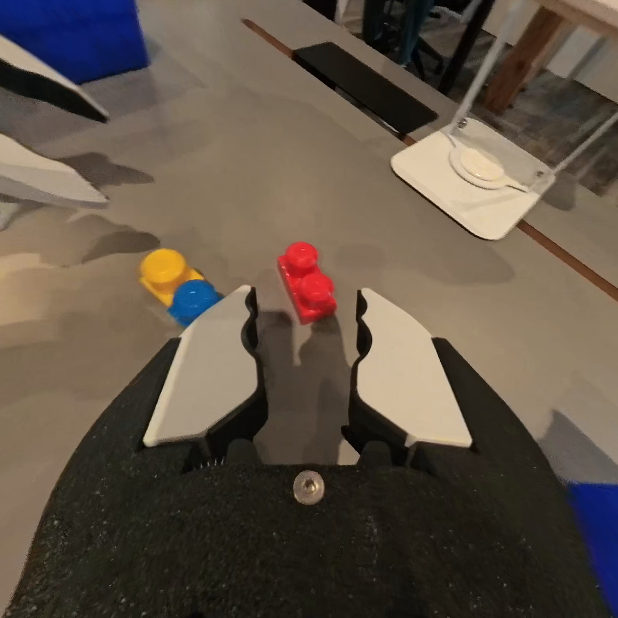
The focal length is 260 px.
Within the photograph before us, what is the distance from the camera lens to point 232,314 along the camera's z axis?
10.2 centimetres

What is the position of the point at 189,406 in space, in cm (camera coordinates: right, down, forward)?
(-3.1, 2.5, 6.8)

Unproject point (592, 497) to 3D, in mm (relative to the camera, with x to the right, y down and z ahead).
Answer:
(199, 132, 182)

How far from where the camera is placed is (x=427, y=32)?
2416 mm

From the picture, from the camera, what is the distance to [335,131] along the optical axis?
35.8cm

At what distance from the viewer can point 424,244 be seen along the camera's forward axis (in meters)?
0.290

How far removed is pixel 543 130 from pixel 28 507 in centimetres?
294.7

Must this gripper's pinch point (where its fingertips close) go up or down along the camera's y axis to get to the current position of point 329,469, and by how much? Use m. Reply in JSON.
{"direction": "down", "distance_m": 0.042}

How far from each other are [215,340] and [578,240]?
0.457m

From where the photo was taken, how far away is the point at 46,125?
285 millimetres

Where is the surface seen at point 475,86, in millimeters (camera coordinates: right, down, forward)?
(212, -283, 330)

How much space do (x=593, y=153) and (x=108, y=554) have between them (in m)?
3.007

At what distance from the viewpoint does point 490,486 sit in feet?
0.171

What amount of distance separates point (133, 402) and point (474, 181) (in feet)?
1.385

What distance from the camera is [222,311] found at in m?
0.104

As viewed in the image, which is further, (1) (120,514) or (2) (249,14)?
(2) (249,14)

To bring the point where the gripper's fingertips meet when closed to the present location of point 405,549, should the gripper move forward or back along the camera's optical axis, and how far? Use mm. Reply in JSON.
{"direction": "back", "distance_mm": 102}

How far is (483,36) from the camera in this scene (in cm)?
262.1

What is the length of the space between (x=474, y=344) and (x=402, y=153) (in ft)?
0.882

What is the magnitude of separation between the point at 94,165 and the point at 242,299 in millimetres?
290

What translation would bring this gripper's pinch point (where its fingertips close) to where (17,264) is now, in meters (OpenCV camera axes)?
(-0.239, -0.027, 0.071)

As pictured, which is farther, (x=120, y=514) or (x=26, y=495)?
(x=26, y=495)

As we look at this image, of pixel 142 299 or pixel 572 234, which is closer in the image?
pixel 142 299

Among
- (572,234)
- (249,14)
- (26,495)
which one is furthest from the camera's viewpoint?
(249,14)

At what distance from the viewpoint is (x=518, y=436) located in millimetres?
61

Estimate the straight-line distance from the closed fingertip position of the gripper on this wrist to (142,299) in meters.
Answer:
0.156

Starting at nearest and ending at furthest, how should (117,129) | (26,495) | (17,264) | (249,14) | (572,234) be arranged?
(26,495)
(17,264)
(117,129)
(572,234)
(249,14)
